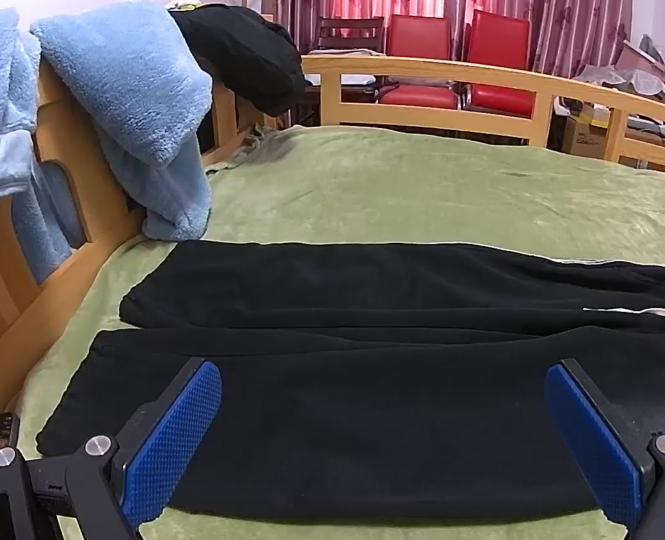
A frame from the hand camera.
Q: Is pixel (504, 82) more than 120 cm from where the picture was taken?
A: no
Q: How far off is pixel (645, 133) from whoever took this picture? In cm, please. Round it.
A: 153 cm
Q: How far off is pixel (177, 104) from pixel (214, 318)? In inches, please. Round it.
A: 13 in
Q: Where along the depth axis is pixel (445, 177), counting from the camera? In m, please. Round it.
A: 0.87 m
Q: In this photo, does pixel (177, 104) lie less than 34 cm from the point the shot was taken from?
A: no
